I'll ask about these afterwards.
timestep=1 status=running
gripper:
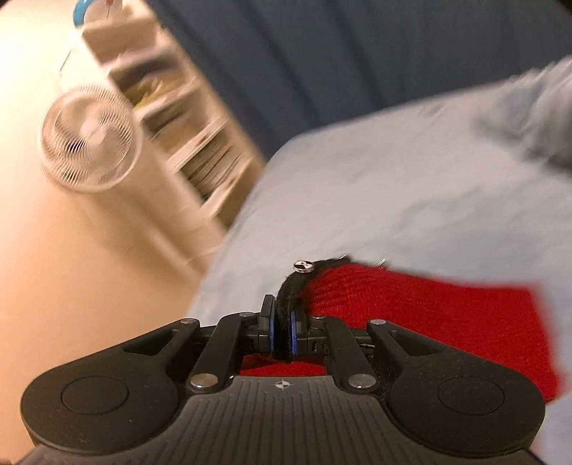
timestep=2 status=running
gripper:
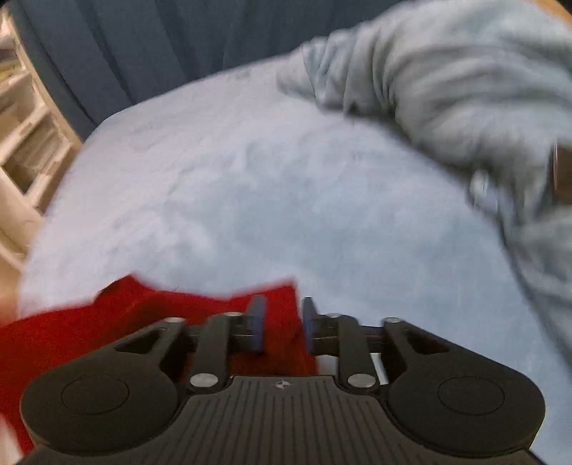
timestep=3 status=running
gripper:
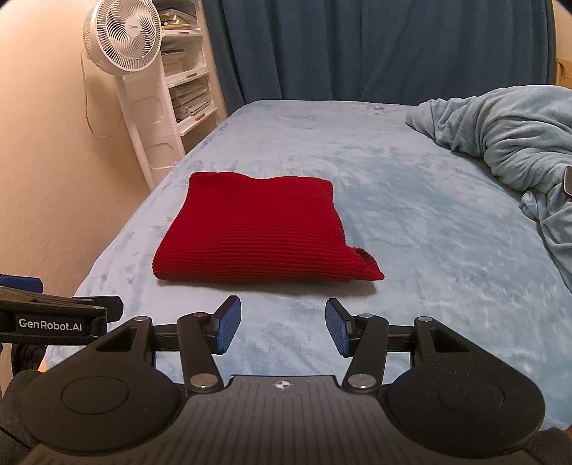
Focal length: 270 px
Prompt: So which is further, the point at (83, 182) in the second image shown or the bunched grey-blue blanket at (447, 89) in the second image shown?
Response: the point at (83, 182) in the second image shown

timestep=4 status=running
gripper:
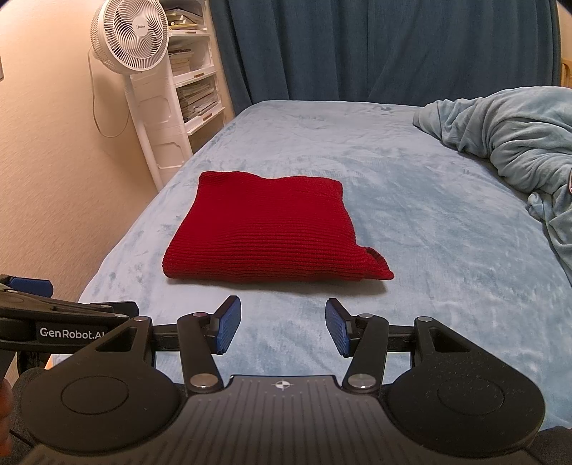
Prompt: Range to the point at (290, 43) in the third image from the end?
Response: 87.6cm

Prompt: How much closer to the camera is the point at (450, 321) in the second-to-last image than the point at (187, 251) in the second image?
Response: 8.2cm

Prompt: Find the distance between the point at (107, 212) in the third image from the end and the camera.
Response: 51.3cm

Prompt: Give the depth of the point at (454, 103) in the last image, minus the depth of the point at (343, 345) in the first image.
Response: 68.6cm

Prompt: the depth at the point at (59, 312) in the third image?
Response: 10.0cm

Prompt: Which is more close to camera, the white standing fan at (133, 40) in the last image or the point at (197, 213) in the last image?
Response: the point at (197, 213) in the last image

